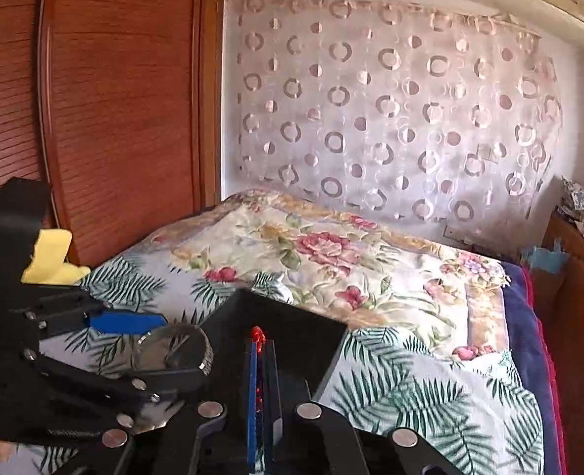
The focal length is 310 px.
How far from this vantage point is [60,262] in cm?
55.8

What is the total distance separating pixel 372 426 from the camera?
0.783ft

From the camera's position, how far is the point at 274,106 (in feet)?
6.715

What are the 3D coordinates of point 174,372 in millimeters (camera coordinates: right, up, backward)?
(-65, -75, -150)

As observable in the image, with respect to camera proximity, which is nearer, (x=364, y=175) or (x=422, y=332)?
(x=422, y=332)

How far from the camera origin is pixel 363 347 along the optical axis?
33.2 centimetres

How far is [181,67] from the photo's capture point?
106.8 cm

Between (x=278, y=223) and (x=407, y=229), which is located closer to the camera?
(x=278, y=223)

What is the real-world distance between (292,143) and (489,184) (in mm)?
1376

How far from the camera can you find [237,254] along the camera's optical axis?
1.028 metres

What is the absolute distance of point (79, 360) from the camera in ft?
0.864

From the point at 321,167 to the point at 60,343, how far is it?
1.983 m

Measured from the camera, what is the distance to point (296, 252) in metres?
1.094

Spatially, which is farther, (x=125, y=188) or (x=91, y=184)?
(x=125, y=188)

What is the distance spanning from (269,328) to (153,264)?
257mm

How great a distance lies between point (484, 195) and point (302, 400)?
81.28 inches

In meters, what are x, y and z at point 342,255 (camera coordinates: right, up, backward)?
(0.188, -0.063, -1.117)
